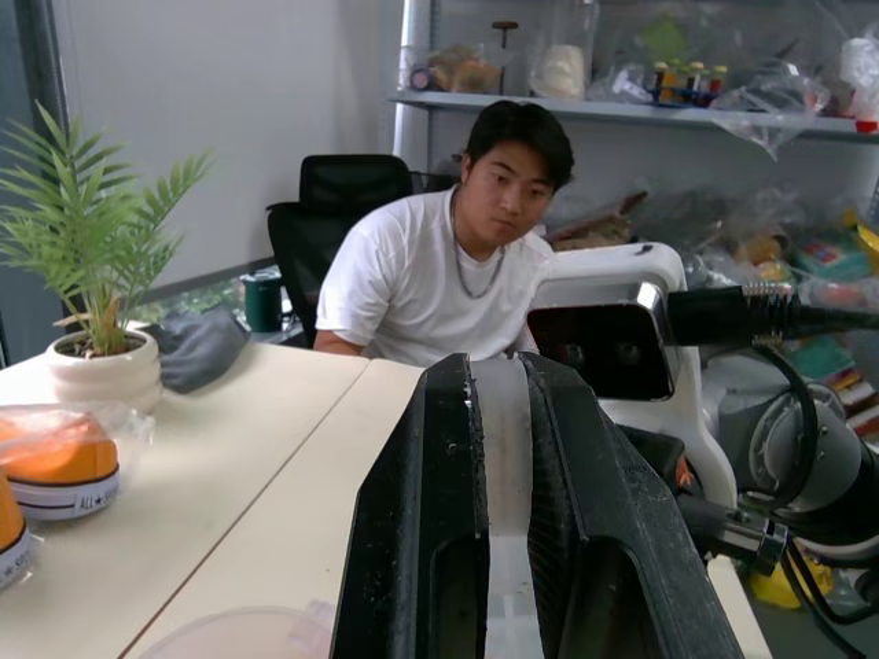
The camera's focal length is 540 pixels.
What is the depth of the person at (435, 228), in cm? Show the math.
Physical size: about 40.3 cm
Edge pixels: (365, 215), (553, 251)
Size in pixels = sqrt((553 - 365)^2 + (251 - 215)^2) = 191 px
Distance from the camera = focal length * physical size / size in pixels = 540 * 40.3 / 191 = 113.9 cm
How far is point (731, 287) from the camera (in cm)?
15.1
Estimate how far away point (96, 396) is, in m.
0.482
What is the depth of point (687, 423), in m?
0.177
